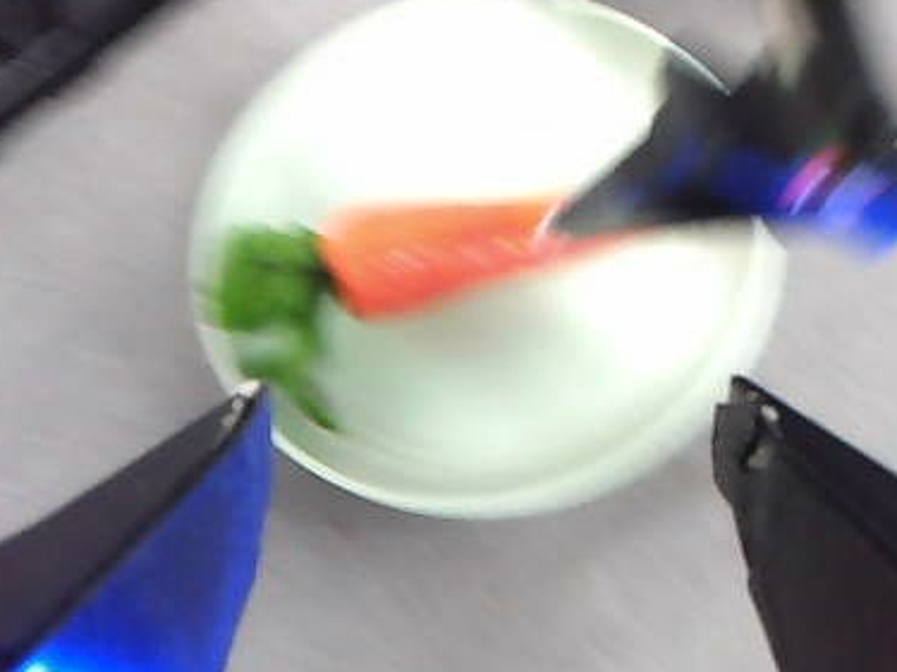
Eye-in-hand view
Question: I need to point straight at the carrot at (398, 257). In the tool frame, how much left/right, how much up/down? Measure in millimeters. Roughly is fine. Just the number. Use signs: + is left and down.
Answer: +34, +75

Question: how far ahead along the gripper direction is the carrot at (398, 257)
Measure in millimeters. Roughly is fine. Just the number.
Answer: 221

